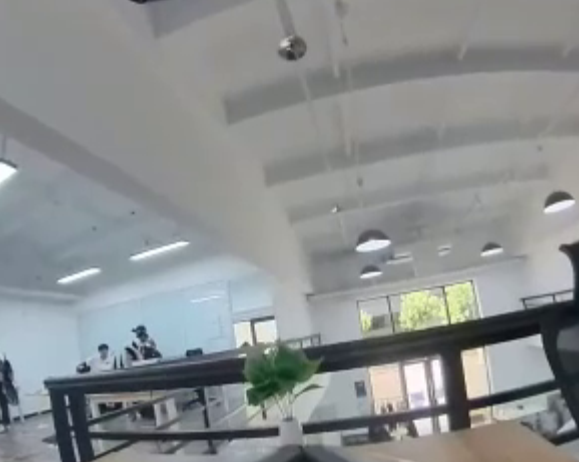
Input: i need the depth for the spot at pixel column 375, row 193
Report lengths in centimetres.
Output: 541 cm
Input: quick q: the small plant under 90 cm from the cam? Write 1 for yes and 0 for no.
Output: 1
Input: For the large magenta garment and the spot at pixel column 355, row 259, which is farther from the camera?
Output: not in view
